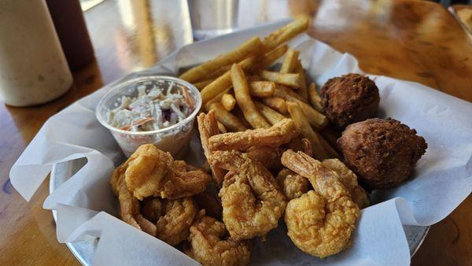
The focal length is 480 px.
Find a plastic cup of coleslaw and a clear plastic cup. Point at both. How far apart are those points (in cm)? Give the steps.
Plastic cup of coleslaw: pixel (155, 112), depth ~ 36.9 cm
Clear plastic cup: pixel (155, 137), depth ~ 35.4 cm
Gap across the image ~ 1.9 cm
Depth gap = 36.9 - 35.4 = 1.5 cm
Distance = sqrt(gap across the image**2 + depth gap**2) = sqrt(1.9**2 + 1.5**2) = 2.4 cm
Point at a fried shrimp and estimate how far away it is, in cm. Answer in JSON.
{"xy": [319, 208], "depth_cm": 28.5}
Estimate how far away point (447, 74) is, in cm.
46.8
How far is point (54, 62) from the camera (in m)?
0.419
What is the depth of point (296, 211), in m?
0.288
